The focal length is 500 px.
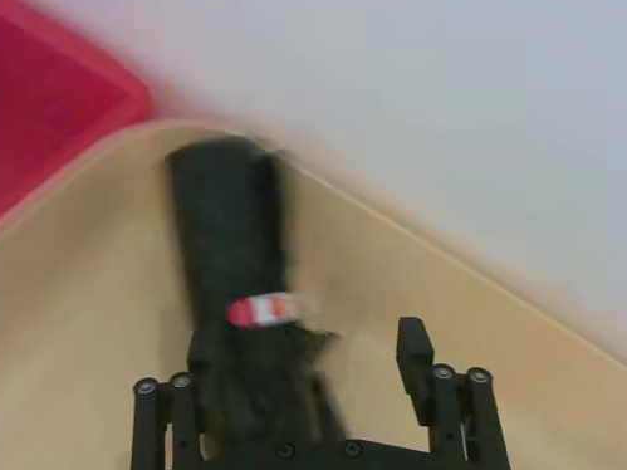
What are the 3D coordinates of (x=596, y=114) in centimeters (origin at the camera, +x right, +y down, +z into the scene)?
(9.8, -4.2, 17.5)

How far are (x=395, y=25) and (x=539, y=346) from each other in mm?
158

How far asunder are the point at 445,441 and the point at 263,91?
17.8 centimetres

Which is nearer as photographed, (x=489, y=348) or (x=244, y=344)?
(x=244, y=344)

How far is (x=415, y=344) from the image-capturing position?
6.47 inches

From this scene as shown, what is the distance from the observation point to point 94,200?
0.213 m

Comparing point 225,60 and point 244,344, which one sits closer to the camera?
point 244,344

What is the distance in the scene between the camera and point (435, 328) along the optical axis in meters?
0.254

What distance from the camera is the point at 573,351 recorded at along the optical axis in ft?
0.753

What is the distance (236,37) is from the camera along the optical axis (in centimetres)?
23.0

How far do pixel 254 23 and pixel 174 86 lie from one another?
0.067 metres

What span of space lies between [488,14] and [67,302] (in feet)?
0.689

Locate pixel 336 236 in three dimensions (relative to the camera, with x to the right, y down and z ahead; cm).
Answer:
(1.1, 0.1, 24.0)

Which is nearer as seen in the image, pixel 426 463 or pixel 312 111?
pixel 426 463

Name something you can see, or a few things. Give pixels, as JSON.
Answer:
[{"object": "garbage bag", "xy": [241, 293]}]

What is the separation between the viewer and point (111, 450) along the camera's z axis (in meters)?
0.205

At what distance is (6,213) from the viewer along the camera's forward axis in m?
0.173

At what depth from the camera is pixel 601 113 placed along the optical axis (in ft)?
0.570
